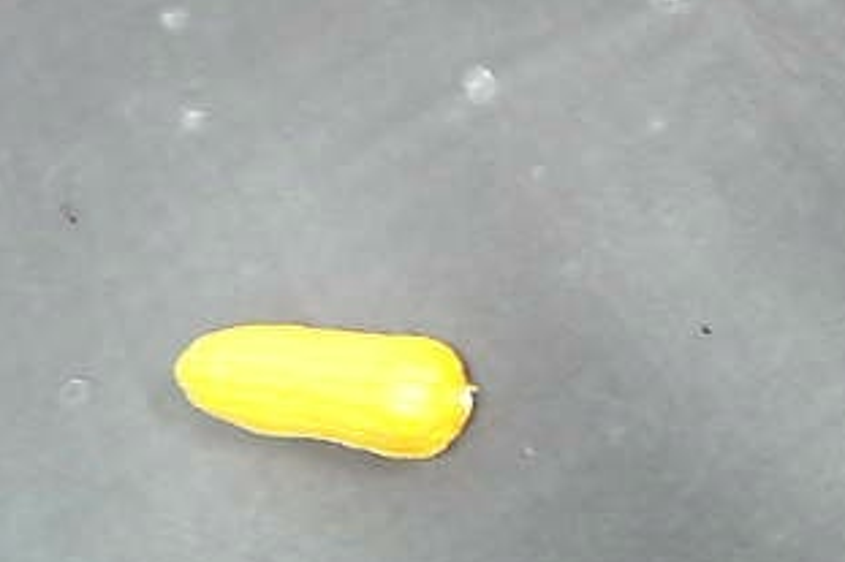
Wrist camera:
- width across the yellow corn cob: 4 cm
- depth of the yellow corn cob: 48 cm
